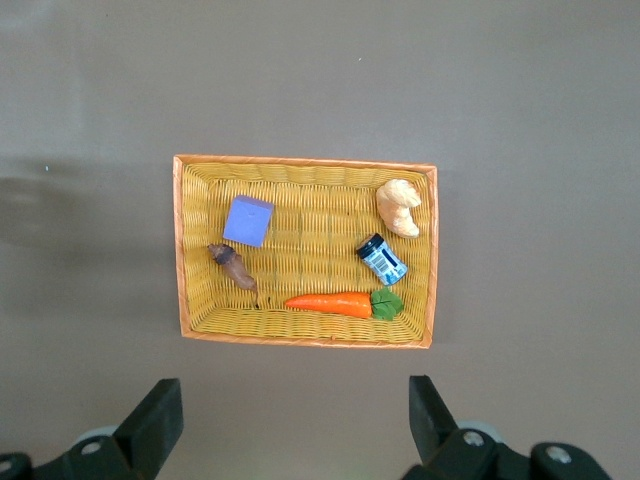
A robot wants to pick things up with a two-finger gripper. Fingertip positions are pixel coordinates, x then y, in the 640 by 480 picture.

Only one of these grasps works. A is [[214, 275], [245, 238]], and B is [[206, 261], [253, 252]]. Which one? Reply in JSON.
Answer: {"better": "B", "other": "blocked"}

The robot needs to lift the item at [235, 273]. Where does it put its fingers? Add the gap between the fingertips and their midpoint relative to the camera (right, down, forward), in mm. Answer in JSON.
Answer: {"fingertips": [[221, 273], [248, 257]], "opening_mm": 51, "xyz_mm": [-140, 38, 616]}

